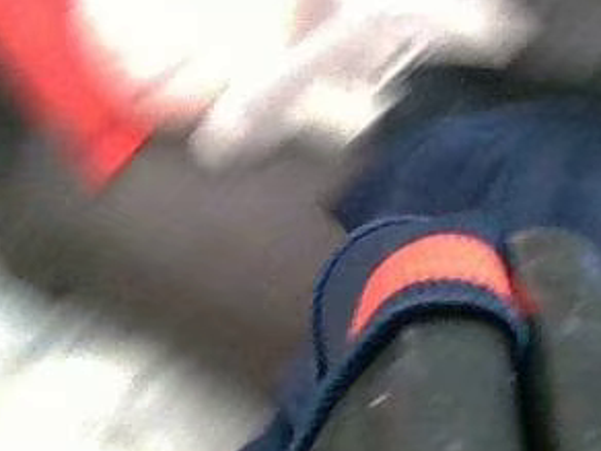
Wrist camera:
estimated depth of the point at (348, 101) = 110.4 centimeters
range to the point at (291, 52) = 115.0 centimeters
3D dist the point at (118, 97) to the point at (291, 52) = 23.4 centimeters
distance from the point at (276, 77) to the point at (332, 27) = 17.2 centimeters
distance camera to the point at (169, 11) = 107.9 centimeters
